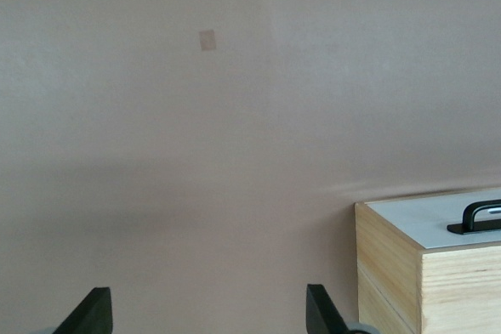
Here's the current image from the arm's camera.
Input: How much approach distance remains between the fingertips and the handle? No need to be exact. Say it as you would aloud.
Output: two hundred forty-nine millimetres
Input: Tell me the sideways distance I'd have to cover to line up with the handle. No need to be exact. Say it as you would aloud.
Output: three hundred eleven millimetres to the right
